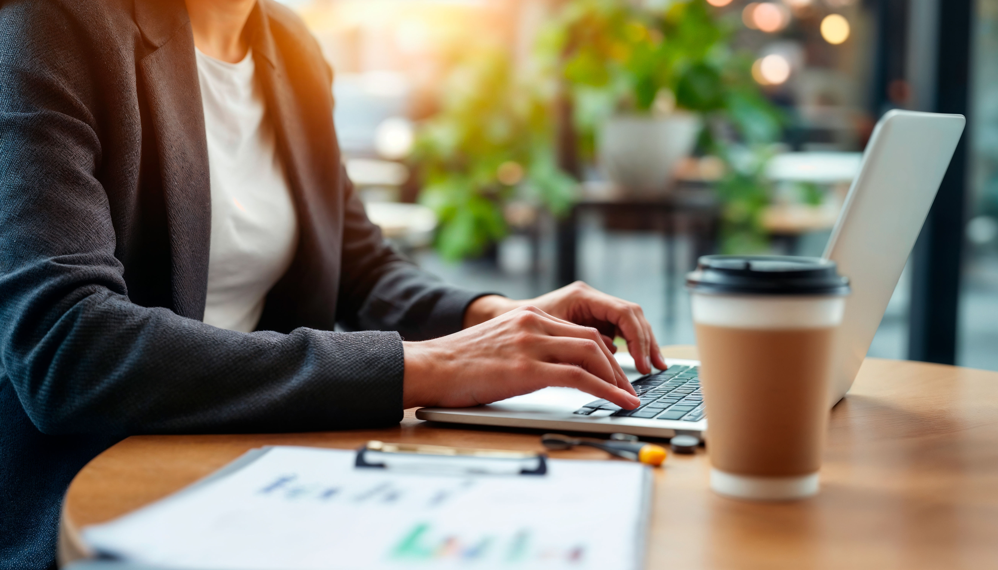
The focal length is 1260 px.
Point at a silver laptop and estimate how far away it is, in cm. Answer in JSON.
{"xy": [855, 255], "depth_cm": 80.9}
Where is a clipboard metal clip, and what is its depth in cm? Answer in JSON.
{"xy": [450, 460], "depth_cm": 72.6}
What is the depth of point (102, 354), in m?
0.819
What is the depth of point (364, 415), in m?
0.847
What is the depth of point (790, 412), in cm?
68.1
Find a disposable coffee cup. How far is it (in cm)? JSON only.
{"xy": [766, 369], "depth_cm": 67.2}
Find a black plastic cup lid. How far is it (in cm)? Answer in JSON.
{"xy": [766, 276], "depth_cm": 66.0}
